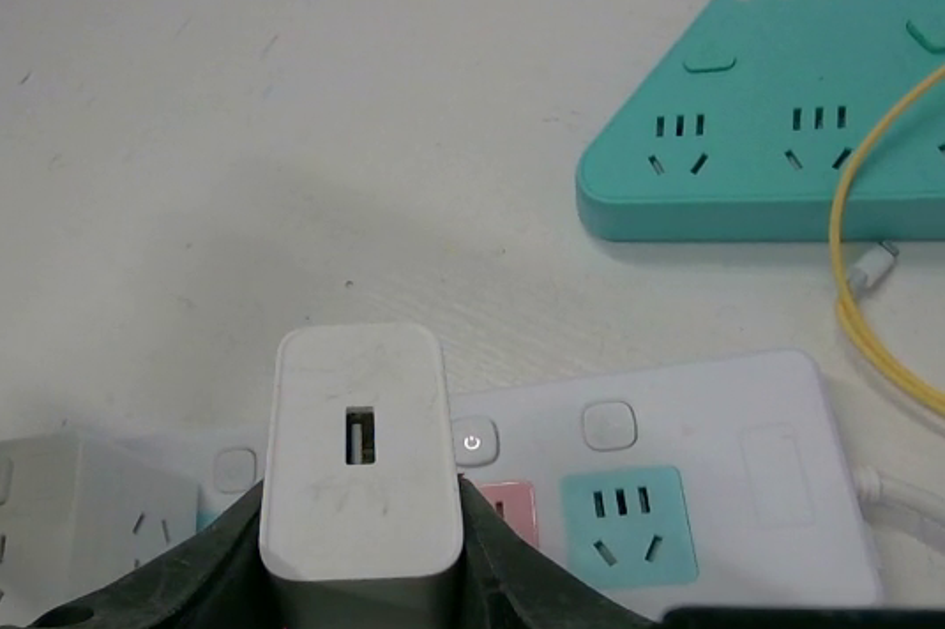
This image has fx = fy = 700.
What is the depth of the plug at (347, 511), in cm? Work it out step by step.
Actual span: about 3.1 cm
Opposite edges: (262, 511), (460, 511)
Apparent span = 460 - 262 = 198 px
Depth = focal length * actual span / apparent span = 700 * 3.1 / 198 = 11.0 cm
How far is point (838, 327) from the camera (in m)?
0.230
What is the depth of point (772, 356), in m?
0.205
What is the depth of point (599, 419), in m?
0.212
